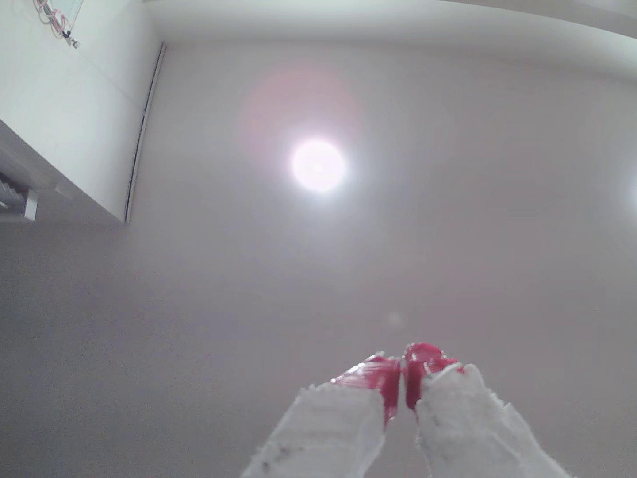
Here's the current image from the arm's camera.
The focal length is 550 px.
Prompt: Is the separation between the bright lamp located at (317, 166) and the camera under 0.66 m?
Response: nope

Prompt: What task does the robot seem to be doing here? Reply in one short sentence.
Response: No task is evident, as the gripper is just pointing up at the ceiling and holds nothing I can make out.

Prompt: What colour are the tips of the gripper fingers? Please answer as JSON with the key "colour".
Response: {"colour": "red"}

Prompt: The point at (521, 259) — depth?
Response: 1.40 m

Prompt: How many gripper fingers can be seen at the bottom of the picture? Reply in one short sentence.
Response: Two gripper fingers can be seen.

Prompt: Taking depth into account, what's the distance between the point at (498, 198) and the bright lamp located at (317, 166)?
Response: 0.51 m

